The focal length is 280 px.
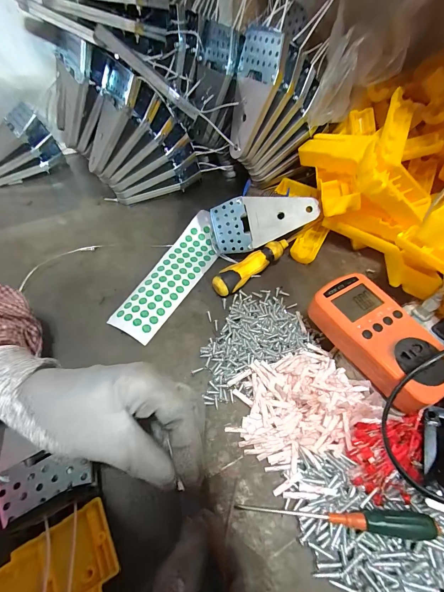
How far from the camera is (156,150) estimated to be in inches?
15.54

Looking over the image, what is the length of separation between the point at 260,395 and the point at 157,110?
374 mm

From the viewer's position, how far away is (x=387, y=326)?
251mm

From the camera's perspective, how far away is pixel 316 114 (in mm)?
384

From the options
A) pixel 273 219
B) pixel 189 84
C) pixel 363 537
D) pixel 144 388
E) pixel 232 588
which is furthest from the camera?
pixel 189 84

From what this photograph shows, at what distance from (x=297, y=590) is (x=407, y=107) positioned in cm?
50.6

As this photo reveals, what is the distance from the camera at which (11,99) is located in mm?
435

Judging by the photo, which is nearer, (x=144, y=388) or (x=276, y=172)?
(x=144, y=388)

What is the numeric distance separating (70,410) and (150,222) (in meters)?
0.313

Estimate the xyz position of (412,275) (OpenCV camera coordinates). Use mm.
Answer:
(210, -23, 304)

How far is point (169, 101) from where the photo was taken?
13.64 inches

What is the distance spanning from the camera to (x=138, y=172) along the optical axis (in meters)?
0.412

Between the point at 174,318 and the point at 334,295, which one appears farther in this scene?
the point at 174,318

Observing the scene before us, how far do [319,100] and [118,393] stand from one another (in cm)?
42.5

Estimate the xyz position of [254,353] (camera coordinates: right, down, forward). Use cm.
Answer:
(3.4, 6.1, 29.4)

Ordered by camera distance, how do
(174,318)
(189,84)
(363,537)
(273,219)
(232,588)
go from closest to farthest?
(232,588)
(363,537)
(174,318)
(273,219)
(189,84)

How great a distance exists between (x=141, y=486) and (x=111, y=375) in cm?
11.5

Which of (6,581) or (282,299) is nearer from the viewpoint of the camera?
(6,581)

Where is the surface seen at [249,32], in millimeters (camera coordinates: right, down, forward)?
(34, -323, 340)

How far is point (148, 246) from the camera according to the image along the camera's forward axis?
0.390 meters

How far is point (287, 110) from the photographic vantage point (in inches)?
14.50

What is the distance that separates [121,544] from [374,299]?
29.8 centimetres

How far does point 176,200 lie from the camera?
46.0 cm
